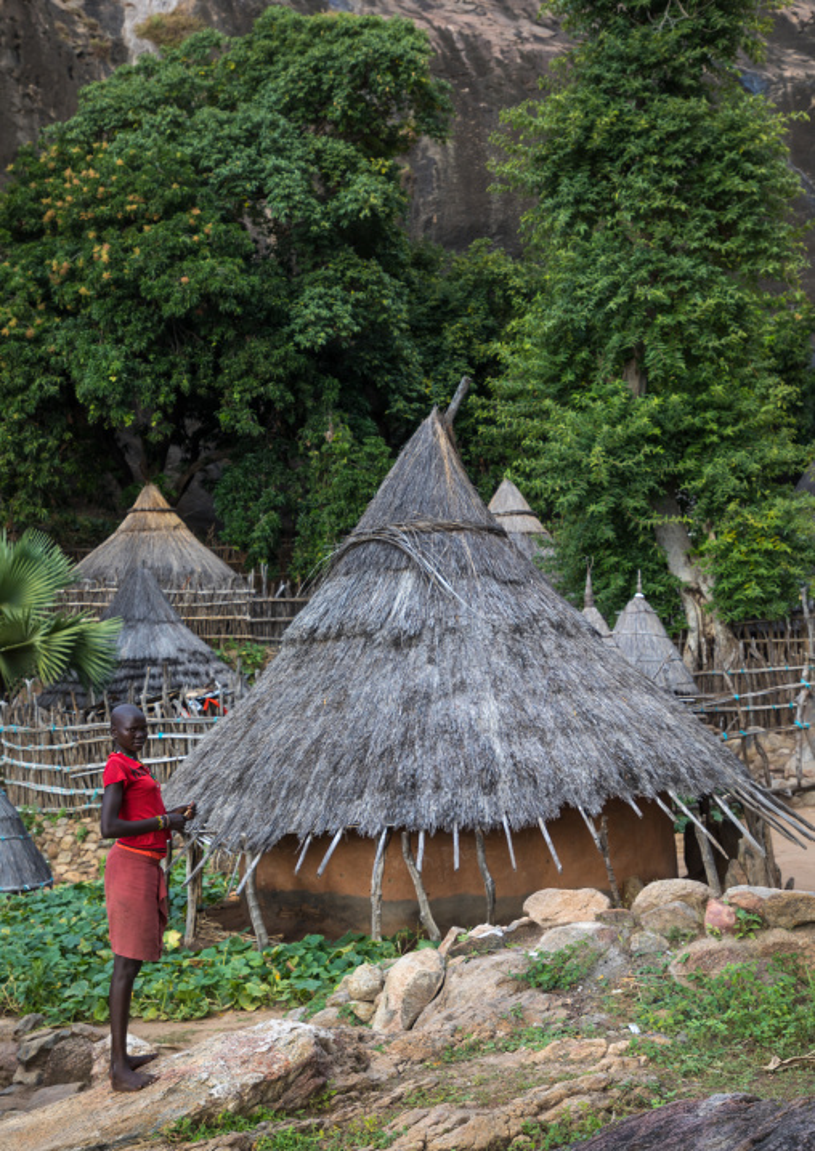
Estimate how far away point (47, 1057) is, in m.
5.383
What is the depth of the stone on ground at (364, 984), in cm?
580.9
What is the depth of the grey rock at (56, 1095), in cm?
502.3
